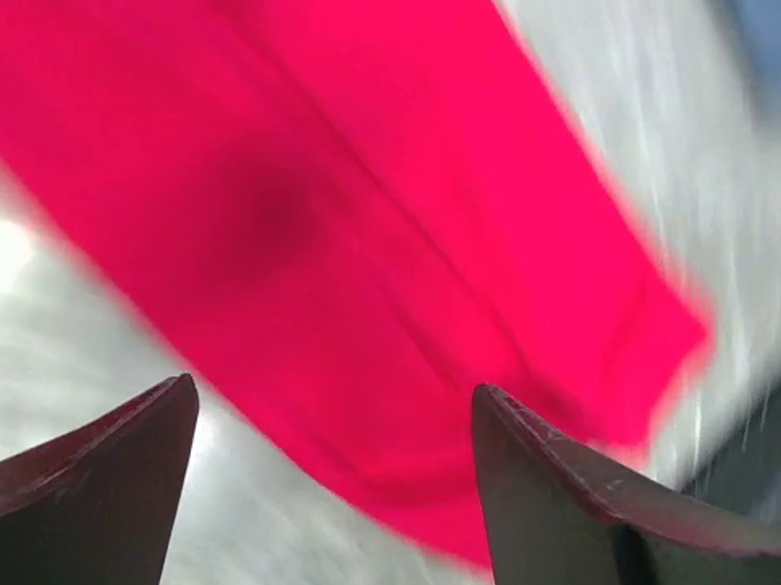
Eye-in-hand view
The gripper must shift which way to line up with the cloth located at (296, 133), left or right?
left

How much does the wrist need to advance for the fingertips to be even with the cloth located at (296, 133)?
149 millimeters

